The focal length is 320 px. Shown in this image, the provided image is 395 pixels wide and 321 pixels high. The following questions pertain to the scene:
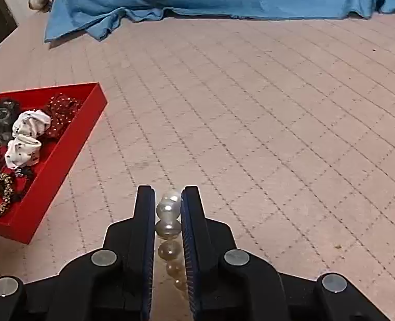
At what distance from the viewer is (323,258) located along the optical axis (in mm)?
228

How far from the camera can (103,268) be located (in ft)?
0.236

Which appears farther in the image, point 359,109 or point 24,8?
point 24,8

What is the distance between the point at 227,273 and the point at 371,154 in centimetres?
26.3

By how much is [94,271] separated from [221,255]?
0.104 ft

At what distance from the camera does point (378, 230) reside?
8.98 inches

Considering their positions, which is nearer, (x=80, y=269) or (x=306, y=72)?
(x=80, y=269)

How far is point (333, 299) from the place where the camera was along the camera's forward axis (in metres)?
0.062

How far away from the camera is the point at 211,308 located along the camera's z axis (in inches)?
2.64

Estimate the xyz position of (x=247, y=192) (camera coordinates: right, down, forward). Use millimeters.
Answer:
(46, 29, 290)

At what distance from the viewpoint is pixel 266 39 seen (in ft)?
1.499

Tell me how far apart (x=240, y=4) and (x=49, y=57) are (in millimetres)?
421

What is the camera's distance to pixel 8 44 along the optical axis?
2.466ft

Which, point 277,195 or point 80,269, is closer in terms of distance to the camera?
point 80,269

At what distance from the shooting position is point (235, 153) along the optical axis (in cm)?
32.6

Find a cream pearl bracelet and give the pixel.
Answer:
[168,221]

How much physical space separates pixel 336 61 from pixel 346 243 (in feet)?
0.840

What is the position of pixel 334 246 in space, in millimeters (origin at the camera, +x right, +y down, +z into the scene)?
(110, 71, 232)
